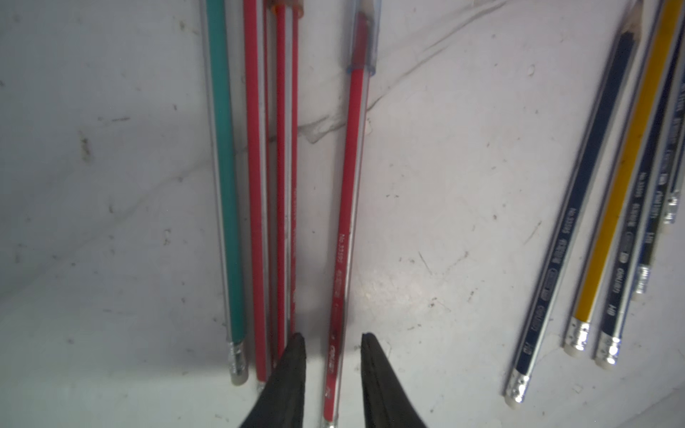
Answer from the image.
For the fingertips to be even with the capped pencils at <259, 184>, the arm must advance two centimetres.
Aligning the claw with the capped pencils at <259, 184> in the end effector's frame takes three centimetres left and six centimetres up.
